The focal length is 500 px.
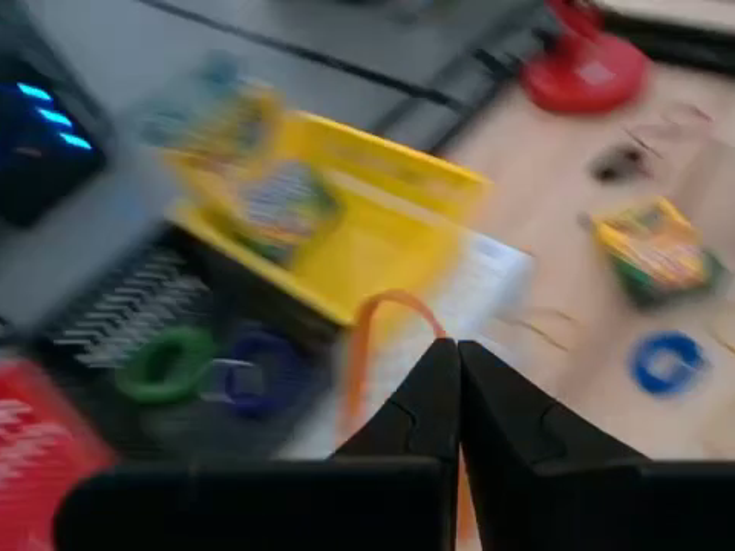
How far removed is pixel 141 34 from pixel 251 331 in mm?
3453

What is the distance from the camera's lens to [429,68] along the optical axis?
2321mm

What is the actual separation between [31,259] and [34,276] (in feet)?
0.349

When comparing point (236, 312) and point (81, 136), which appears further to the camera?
point (81, 136)

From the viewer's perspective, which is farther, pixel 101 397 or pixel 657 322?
pixel 657 322

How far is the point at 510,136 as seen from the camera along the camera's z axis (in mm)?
580

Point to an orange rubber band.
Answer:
(377, 331)

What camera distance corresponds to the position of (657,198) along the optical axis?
0.474 meters

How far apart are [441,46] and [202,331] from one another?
2439 millimetres

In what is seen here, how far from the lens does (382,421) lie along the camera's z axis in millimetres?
70

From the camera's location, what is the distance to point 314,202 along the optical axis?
33.6 cm

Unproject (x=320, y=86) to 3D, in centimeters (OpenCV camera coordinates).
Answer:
(-21.8, -90.4, 240.4)

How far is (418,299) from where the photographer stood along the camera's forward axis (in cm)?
29.5

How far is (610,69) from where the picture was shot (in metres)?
0.573

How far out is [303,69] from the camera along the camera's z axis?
2529 mm

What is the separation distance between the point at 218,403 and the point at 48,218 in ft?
7.693

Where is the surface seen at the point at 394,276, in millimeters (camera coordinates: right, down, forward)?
(17, 1, 308)

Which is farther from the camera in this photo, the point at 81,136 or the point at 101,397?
the point at 81,136
